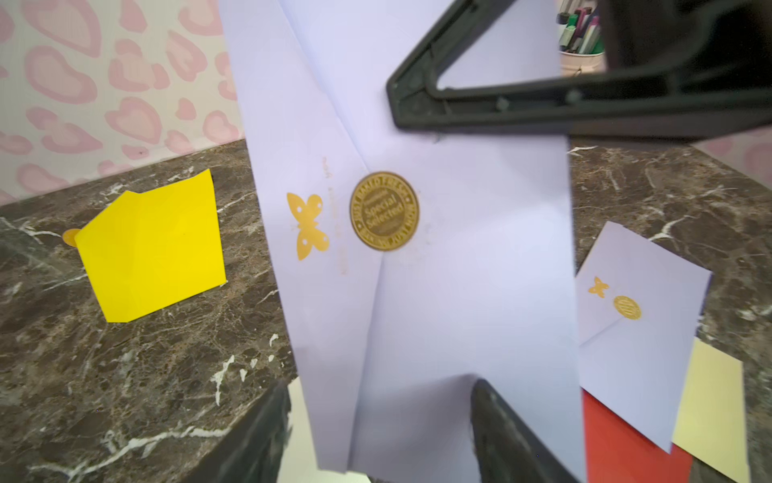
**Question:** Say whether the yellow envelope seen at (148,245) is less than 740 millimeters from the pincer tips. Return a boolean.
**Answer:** true

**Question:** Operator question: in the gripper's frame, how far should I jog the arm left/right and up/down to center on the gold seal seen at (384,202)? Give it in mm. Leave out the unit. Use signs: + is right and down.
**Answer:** 2, -58

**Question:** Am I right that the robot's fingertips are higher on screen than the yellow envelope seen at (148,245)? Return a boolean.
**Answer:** false

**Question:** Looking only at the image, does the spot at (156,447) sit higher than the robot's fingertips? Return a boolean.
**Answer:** false

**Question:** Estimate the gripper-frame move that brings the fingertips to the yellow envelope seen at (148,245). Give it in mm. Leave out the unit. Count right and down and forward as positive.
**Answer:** -308, 82, 260

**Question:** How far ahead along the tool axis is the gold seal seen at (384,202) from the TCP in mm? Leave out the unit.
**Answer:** 24

